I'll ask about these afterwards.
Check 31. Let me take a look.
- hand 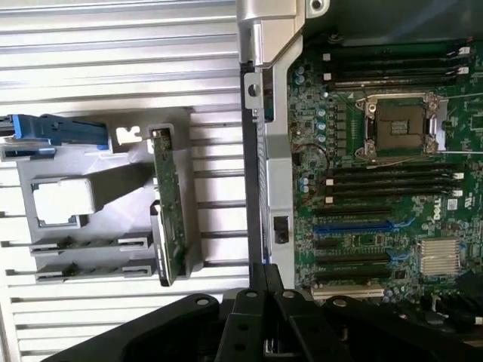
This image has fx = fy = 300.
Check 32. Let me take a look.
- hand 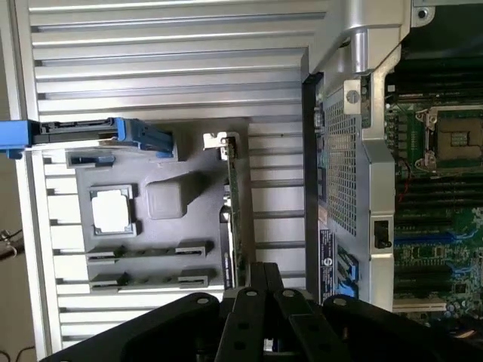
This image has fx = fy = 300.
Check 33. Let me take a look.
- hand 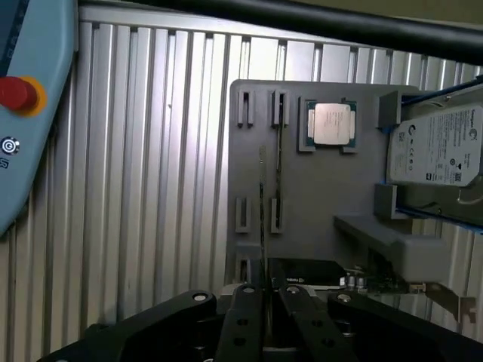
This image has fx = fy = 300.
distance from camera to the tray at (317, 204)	322 millimeters.
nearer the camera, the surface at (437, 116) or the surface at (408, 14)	The surface at (437, 116).
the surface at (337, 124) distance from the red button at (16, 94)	300 millimeters.
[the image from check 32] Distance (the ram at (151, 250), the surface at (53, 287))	148 millimeters.
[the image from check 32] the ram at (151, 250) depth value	373 millimeters.
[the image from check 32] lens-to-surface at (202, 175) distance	362 millimeters.
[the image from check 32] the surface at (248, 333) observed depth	81 millimeters.
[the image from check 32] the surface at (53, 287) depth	390 millimeters.
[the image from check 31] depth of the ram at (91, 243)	370 millimeters.
